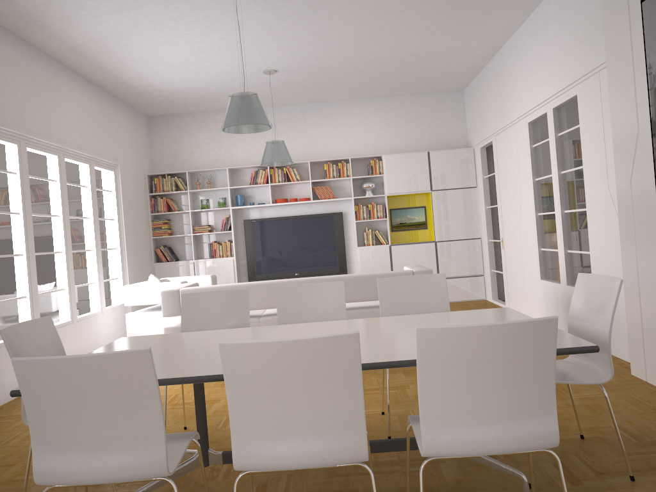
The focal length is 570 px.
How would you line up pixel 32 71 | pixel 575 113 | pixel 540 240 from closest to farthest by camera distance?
pixel 575 113, pixel 32 71, pixel 540 240

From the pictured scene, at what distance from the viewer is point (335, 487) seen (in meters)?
2.82

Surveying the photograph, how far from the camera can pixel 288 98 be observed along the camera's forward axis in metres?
9.20

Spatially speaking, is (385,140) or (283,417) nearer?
(283,417)

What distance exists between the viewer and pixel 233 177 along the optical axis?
31.4 ft

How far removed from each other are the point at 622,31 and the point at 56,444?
4321 mm

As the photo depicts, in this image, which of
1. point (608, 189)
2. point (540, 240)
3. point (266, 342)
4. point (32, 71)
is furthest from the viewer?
point (540, 240)

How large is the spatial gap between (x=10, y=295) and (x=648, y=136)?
5484mm

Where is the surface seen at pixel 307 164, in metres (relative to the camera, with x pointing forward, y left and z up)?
(9.54, 0.35, 1.17)

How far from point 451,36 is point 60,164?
4782 mm

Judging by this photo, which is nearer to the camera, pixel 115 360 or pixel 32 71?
pixel 115 360

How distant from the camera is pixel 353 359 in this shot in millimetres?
1913

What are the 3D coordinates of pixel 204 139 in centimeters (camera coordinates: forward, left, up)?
(966, 211, 161)

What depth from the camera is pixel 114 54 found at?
255 inches

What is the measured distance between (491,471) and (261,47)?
5303mm

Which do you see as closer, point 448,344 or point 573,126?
point 448,344

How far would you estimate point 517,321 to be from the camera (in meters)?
1.85

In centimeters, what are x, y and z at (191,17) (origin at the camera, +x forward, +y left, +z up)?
(561, 134, 214)

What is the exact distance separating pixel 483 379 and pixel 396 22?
16.8ft

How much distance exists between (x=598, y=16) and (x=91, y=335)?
20.6 ft

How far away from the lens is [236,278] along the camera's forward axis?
365 inches

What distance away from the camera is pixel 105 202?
7671 millimetres

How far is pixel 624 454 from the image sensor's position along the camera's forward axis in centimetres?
264
